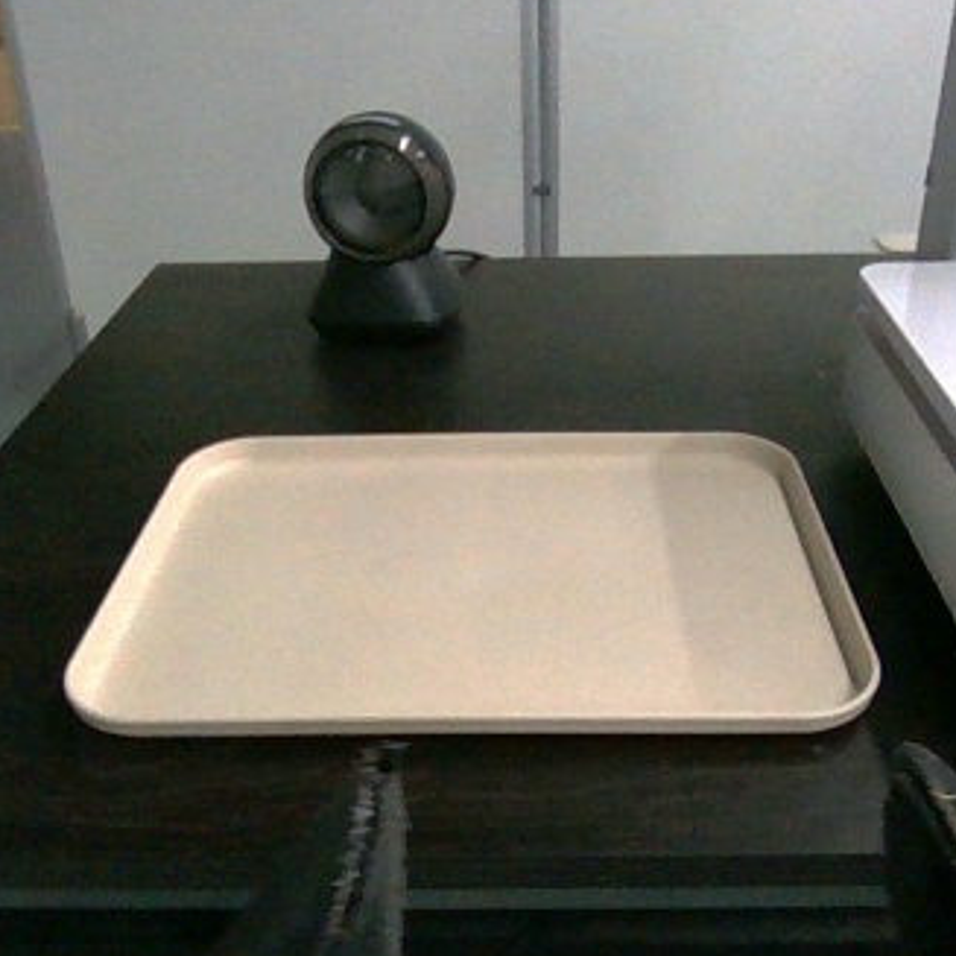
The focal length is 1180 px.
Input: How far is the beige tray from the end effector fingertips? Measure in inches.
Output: 16.0
